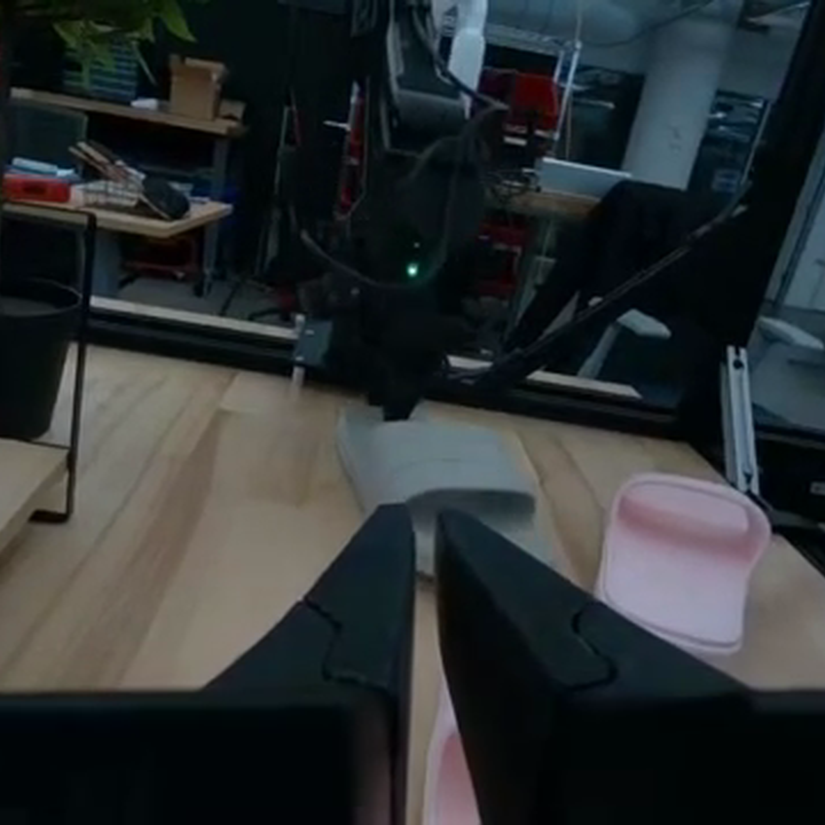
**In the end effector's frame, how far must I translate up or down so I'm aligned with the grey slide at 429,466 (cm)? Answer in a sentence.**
It's 14.5 cm down in the gripper's frame.

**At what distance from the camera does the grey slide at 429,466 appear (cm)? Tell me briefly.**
50.2 cm from the camera.

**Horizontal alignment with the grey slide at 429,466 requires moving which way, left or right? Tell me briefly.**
Should be right.

